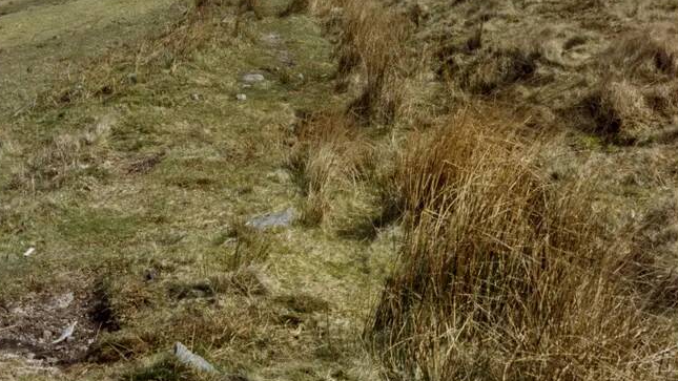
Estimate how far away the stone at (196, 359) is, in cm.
396.3
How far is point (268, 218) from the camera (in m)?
5.670
